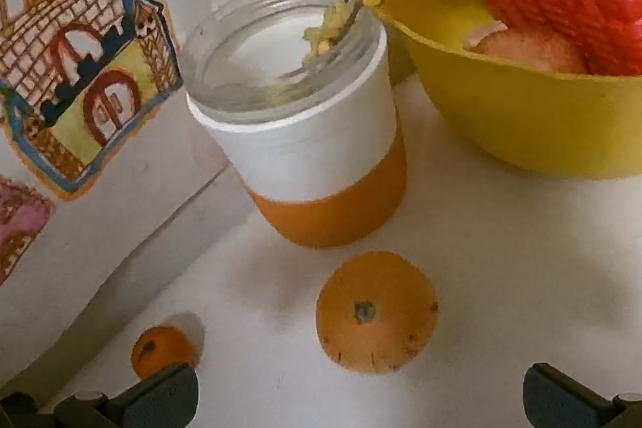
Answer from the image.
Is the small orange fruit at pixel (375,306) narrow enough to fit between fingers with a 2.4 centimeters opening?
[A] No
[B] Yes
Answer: [A] No
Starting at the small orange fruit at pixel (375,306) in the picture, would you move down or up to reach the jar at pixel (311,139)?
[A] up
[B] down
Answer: [A] up
